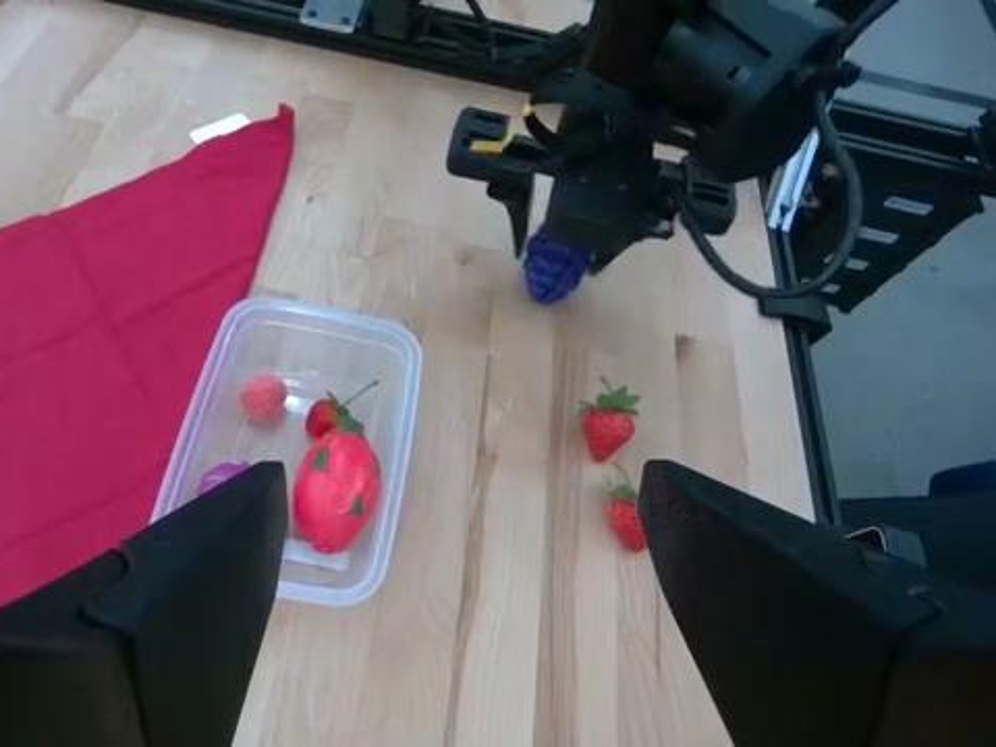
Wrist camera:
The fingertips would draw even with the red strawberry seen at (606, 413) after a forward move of 12.0 inches.
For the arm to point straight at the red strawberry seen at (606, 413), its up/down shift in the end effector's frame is 4.5 inches down.
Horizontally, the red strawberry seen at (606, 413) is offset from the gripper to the right.
